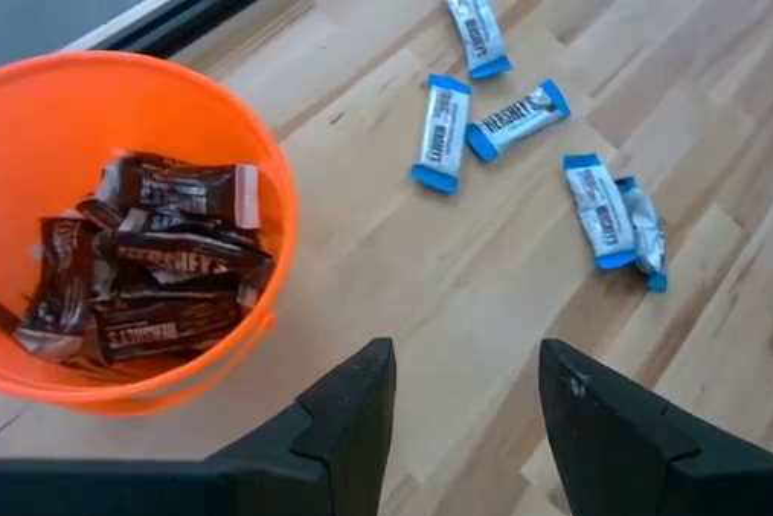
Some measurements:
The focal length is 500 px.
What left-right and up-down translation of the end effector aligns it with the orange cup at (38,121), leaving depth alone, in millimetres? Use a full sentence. Move the gripper 186 mm to the left and 47 mm up.
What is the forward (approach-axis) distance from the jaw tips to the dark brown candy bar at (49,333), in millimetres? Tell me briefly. 100 mm.
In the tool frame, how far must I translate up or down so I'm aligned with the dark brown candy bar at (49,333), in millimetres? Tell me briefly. It's 42 mm down in the gripper's frame.
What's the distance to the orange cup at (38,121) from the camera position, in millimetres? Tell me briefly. It's roughly 221 mm from the lens.
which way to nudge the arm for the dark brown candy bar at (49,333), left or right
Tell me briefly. Looks like left.
